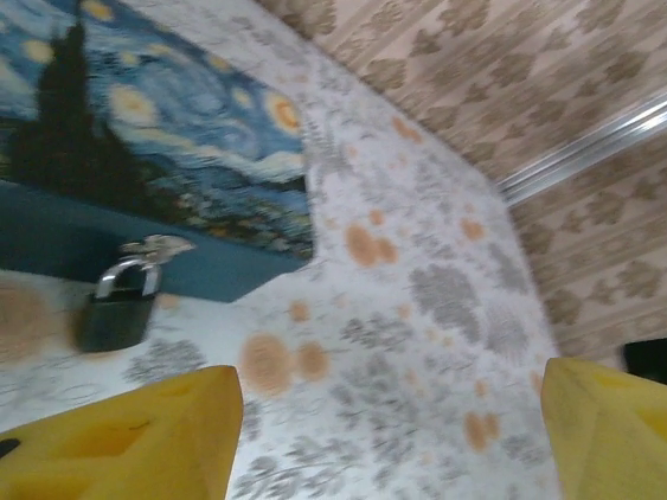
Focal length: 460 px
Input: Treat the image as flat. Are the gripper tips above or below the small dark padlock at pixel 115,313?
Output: Below.
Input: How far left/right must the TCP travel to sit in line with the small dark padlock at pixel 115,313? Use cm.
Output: Left by 12.9 centimetres.
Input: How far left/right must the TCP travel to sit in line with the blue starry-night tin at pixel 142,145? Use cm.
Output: Left by 11.3 centimetres.
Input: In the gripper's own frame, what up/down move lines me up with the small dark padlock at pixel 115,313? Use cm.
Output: Down by 6.4 centimetres.
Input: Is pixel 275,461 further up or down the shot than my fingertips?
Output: Down.
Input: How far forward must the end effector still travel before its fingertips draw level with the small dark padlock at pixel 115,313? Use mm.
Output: 105 millimetres.
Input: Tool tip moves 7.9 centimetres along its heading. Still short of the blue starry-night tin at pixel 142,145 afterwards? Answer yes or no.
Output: Yes.
